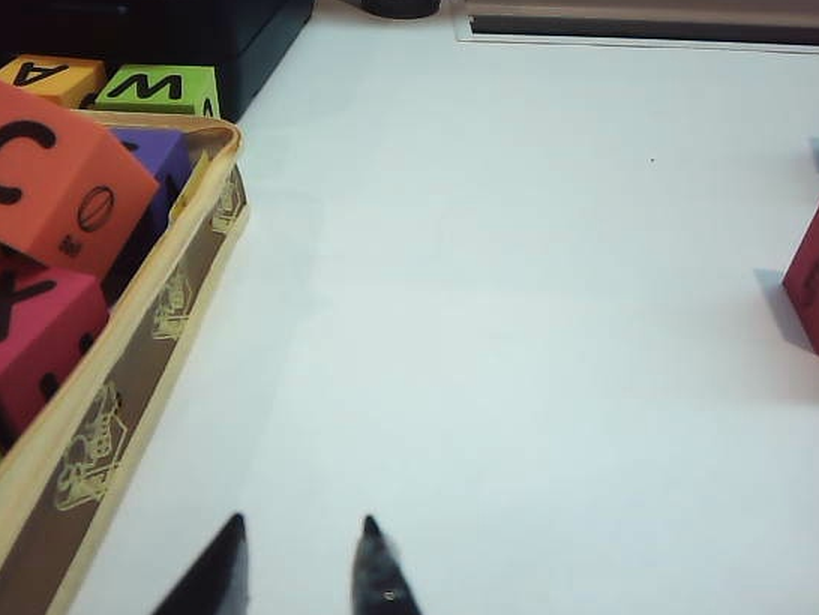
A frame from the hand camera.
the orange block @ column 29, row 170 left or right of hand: left
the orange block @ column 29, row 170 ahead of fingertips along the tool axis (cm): 15.4
